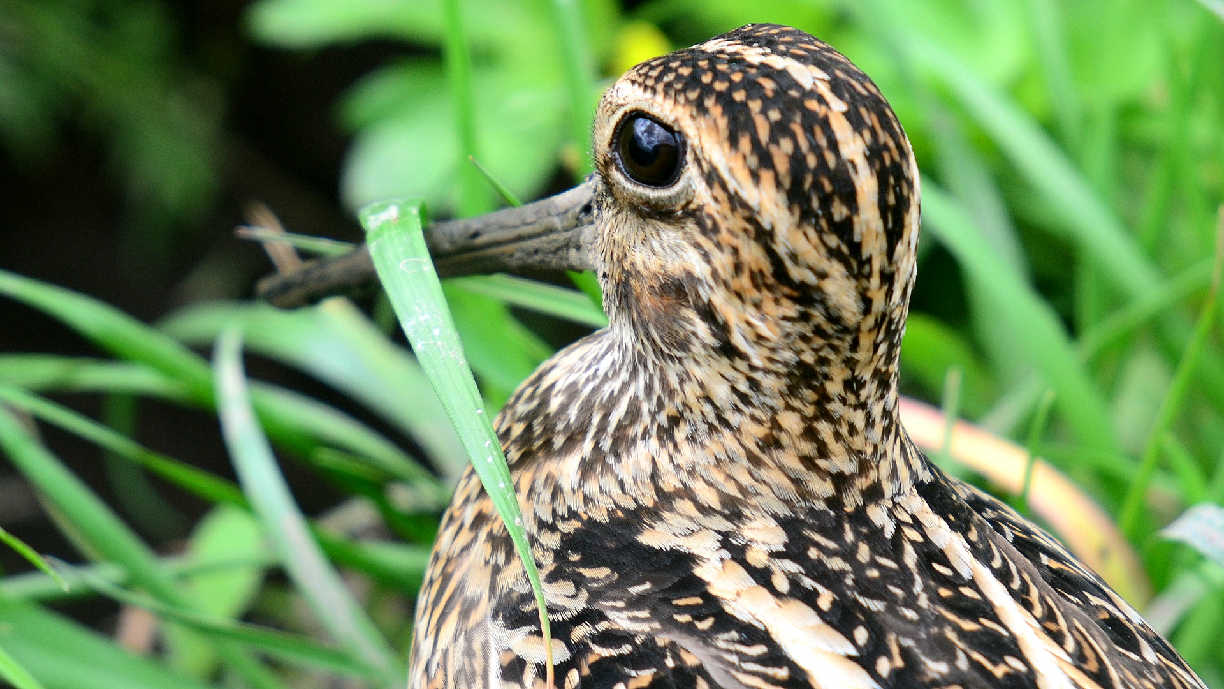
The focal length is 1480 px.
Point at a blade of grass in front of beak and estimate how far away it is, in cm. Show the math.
Location: (445, 360)
Edge pixels: (380, 203), (549, 684)
Size in the image = sqrt((549 - 380)**2 + (684 - 203)**2) = 510 px
True size ~ 5.8 cm
Depth = focal length * true size / size in the image = 1480 * 5.8 / 510 = 16.8 cm
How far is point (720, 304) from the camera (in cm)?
16.4
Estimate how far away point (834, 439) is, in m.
0.18
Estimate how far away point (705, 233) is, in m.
0.16
